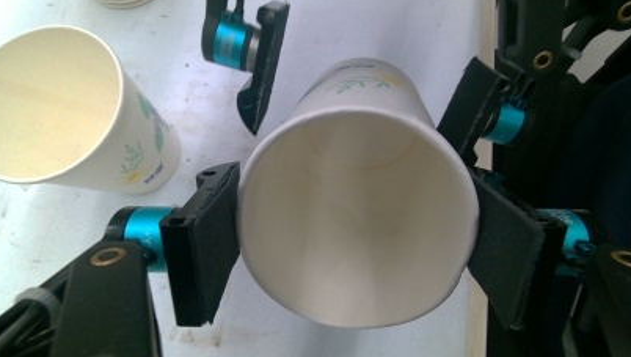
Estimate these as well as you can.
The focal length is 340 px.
Q1. Give the depth of the spot at (236,153) relative to the camera. A rough figure will do.
A1. Depth: 9 inches.

Q2. Give the depth of the cup at (352,222) relative to the camera. A rough figure will do.
A2. Depth: 5 inches.

Q3. Give the depth of the spot at (236,187) relative to the camera. A rough figure will do.
A3. Depth: 4 inches.

Q4. Give the depth of the spot at (229,343) relative to the camera. A rough figure will do.
A4. Depth: 8 inches.

